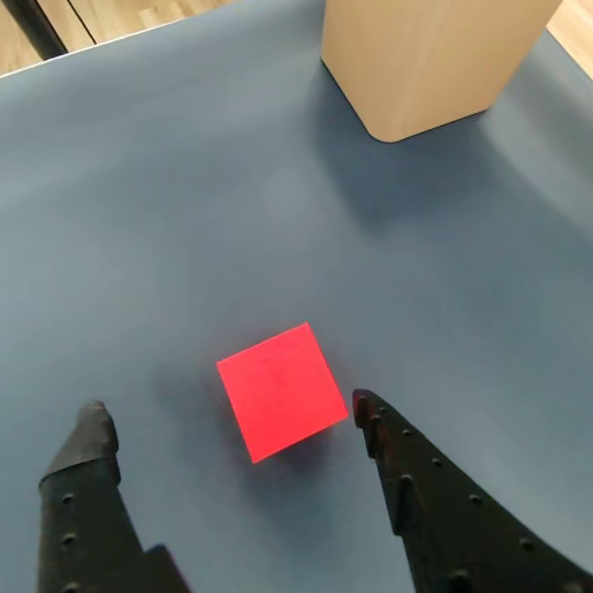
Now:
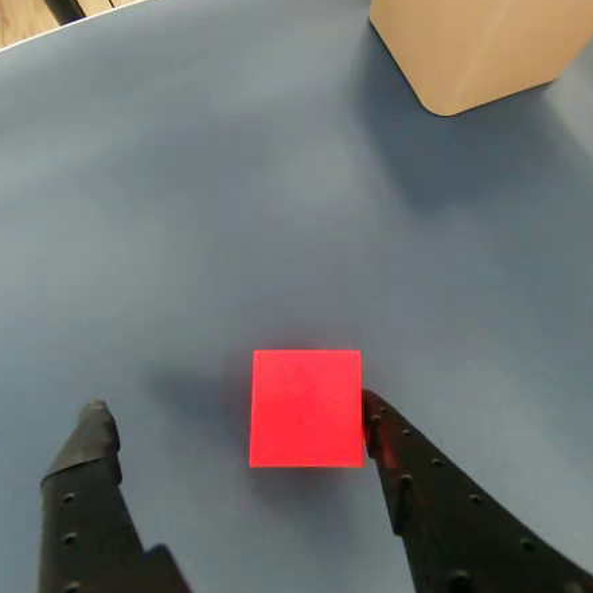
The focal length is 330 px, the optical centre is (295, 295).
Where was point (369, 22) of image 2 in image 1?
[320, 60]
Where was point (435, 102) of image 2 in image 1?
[379, 130]
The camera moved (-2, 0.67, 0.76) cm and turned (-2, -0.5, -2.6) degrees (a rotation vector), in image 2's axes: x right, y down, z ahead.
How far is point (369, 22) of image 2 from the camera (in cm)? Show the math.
Same point in image 1: (320, 60)
Lens distortion: small
Without the rotation = (320, 60) rotated by (2, 0.5, 2.6) degrees = (335, 43)
Parallax in x = 335 - 369 = -34 px
Pixels from centre = 335 - 295 = 40 px
Depth = (focal length * move right - pixels from centre * move ahead) / parallax = (330 * (-2) - 40 * 0.76) / (-34) = (-660 - 30.4) / (-34) = -690.4 / (-34) = 20.3 cm
